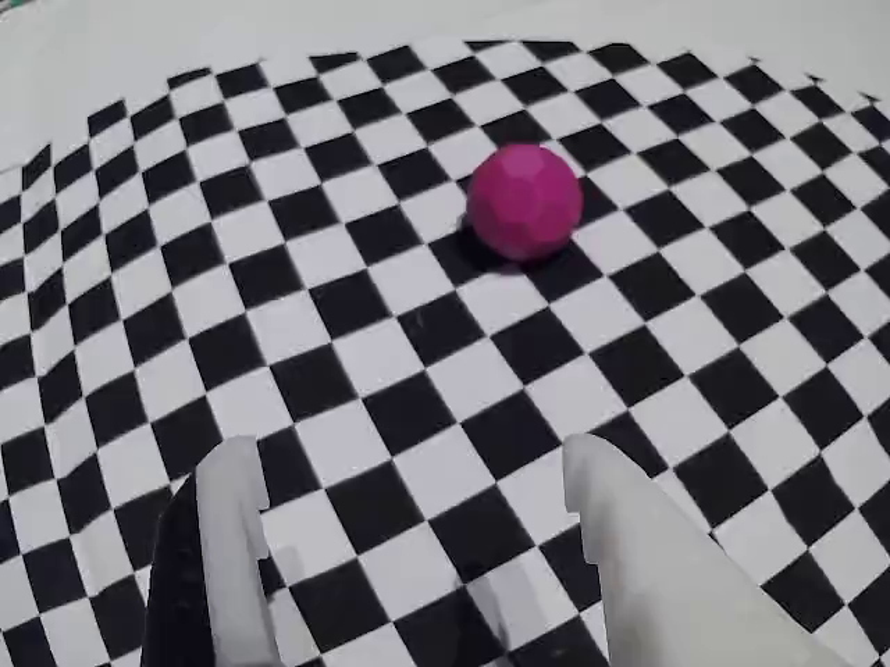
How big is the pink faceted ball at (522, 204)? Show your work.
Physical span ≈ 3.3 cm
Endpoints: (493, 248), (556, 154)
Span in the image = √((556 - 493)² + (248 - 154)²) = 113 px
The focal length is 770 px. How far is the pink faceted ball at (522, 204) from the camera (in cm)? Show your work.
Distance = focal length × physical span / span in the image = 770 × 3.3 / 113 = 22.5 cm
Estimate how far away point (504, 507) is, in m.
0.186
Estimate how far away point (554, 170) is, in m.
0.212
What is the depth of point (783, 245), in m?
0.234
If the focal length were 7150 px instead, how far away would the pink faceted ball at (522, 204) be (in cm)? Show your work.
Distance = focal length × physical span / span in the image = 7150 × 3.3 / 113 = 208.8 cm
